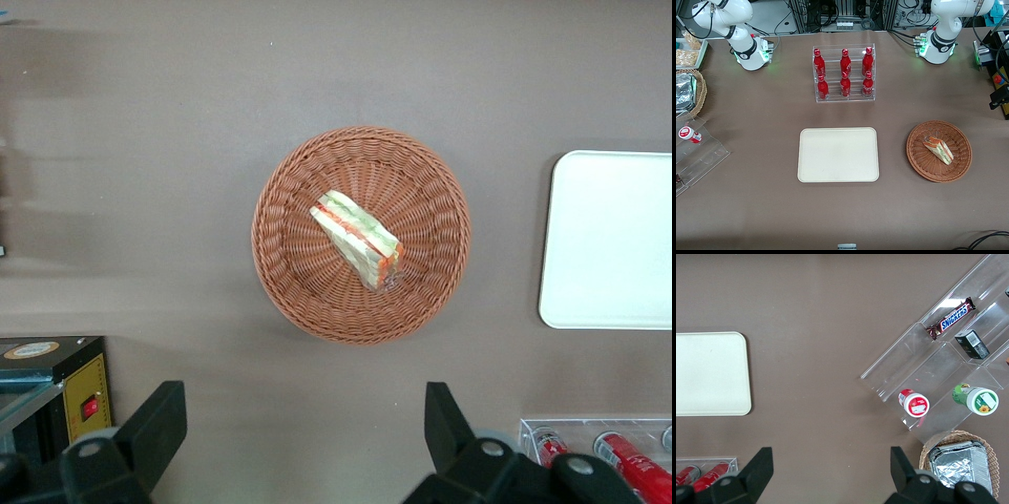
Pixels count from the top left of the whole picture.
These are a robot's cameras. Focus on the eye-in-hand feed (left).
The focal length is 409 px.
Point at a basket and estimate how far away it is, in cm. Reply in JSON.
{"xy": [287, 263], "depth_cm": 58.7}
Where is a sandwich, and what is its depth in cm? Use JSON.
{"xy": [359, 238], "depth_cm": 50.1}
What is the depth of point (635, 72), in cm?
57.3
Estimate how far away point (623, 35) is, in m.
0.564
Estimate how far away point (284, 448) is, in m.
0.650
